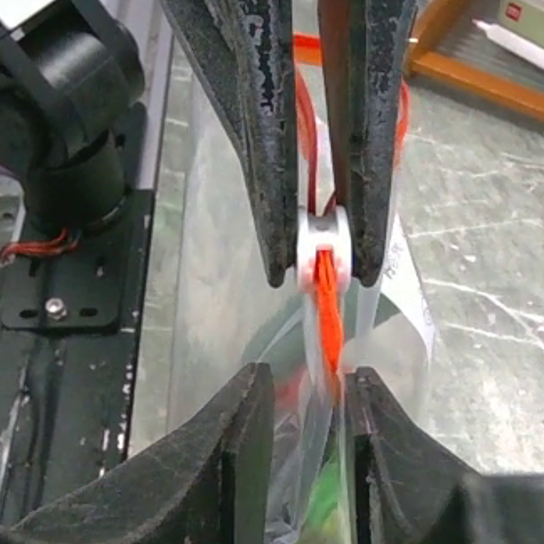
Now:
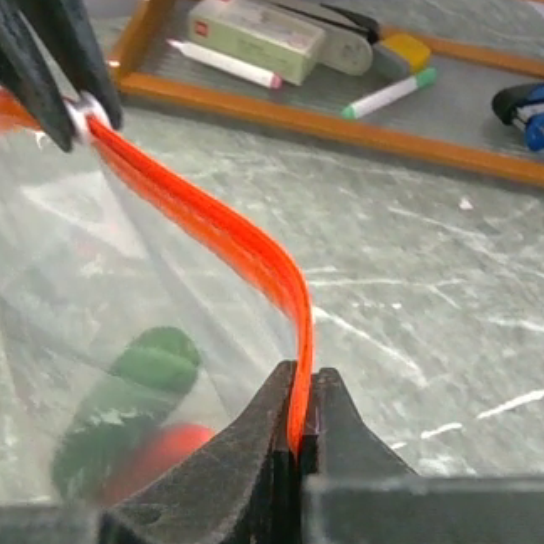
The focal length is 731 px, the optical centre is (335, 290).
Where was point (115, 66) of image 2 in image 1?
[413, 42]
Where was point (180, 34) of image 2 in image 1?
[489, 15]
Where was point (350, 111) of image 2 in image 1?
out of view
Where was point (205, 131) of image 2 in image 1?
[493, 127]
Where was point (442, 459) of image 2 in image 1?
out of view
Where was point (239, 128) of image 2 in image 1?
[531, 128]
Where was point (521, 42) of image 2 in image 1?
out of view
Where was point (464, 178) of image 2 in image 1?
out of view
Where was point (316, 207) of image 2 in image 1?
out of view
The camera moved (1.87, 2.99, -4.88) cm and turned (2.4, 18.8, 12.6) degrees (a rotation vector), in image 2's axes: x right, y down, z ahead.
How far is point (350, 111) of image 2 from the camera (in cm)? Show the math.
Same point in image 1: out of view, so can't triangulate
Estimated depth ≈ 62.4 cm
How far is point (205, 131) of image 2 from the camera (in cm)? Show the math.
Same point in image 1: (493, 127)
Lens distortion: small
Without the rotation = (493, 127) rotated by (-2.4, -18.8, -12.6) degrees = (217, 156)
Disparity in y = 156 - 131 = 25 px
Pixels from centre = 156 - 290 = -134 px
Depth = (focal length · move down - pixels from centre · move ahead) / disparity = (731 · 2.99 - (-134) · (-4.88)) / 25 = (2185.69 - 653.92) / 25 = 1531.77 / 25 = 61.3 cm
